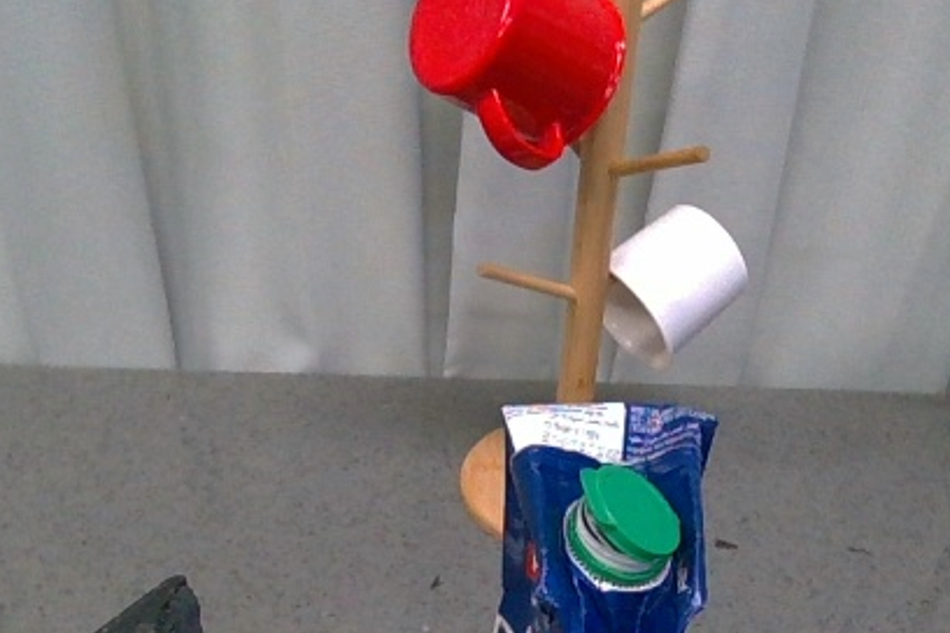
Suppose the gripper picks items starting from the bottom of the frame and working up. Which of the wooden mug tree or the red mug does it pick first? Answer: the wooden mug tree
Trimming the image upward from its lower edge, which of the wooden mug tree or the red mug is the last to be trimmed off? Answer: the red mug
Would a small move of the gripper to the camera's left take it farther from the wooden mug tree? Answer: yes
